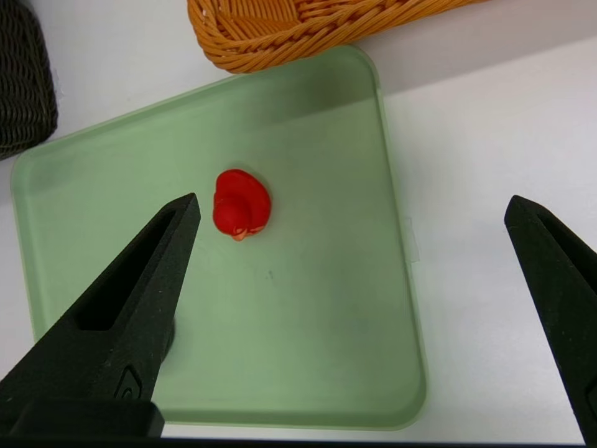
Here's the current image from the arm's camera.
- If I'm looking through this camera, how far away is the tray near 288,348 in mm? Return JSON.
- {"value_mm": 315}
- Estimate depth: pixel 377,106. [mm] Return JSON.
- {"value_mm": 282}
- the camera and pixel 490,137 less than 100 millimetres apart? Return JSON.
- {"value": false}
- Which is the far one, pixel 328,268 or pixel 153,159? Return JSON.
- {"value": "pixel 153,159"}
